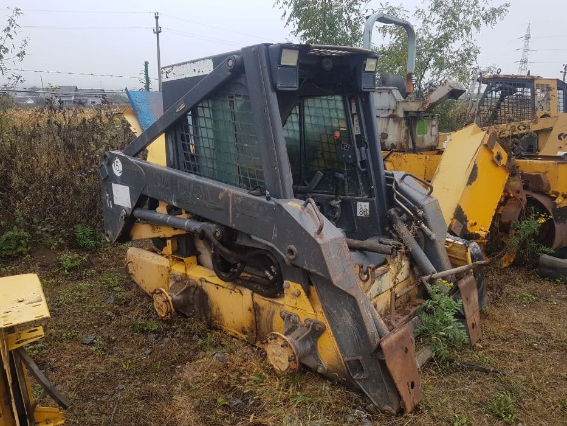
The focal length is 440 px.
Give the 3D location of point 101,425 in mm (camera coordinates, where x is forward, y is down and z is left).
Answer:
(2520, 1204, 1030)

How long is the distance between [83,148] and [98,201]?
735mm

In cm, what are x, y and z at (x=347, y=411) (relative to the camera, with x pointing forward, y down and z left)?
(254, 114, -37)

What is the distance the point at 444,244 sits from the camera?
11.8ft

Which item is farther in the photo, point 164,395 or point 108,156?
point 108,156

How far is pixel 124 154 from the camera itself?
373cm

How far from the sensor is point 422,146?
22.0ft

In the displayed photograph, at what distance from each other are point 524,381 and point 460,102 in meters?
9.57

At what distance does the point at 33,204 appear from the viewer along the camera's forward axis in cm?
541

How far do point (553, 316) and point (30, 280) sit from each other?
3990 mm

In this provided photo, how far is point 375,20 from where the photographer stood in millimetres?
5301

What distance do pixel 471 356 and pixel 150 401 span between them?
7.17ft

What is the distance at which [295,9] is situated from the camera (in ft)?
29.3

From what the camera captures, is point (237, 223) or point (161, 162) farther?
point (161, 162)

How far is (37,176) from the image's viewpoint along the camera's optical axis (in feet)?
18.0

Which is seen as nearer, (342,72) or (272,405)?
(272,405)

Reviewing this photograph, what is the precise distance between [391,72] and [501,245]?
5.65 metres

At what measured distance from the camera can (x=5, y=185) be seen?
545 centimetres

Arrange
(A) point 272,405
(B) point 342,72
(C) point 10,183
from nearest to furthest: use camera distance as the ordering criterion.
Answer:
(A) point 272,405 < (B) point 342,72 < (C) point 10,183

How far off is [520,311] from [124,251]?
14.4 feet

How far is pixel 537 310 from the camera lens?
398cm

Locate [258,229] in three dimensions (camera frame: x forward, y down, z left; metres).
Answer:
(2.78, 0.10, 0.16)

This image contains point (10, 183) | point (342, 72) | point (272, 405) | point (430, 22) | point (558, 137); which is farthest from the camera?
point (430, 22)
